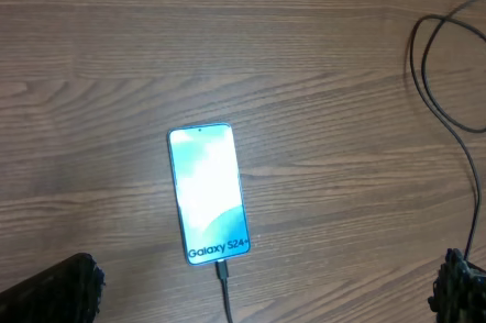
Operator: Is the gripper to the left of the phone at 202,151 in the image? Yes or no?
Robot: no
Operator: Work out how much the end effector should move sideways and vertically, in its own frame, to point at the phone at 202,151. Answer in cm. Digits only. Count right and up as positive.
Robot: [-8.4, -11.8]
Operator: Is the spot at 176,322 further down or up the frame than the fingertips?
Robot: down
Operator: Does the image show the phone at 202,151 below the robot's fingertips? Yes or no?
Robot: no
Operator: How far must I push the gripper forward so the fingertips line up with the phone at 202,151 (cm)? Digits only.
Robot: 30.8
